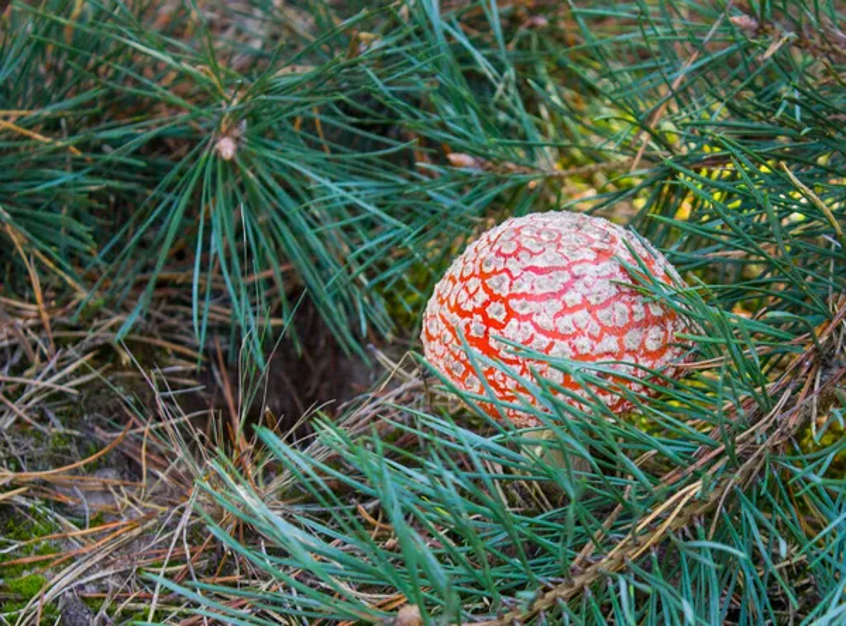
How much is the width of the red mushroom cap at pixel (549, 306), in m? about 0.065 meters
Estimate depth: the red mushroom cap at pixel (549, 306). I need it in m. about 0.318 meters
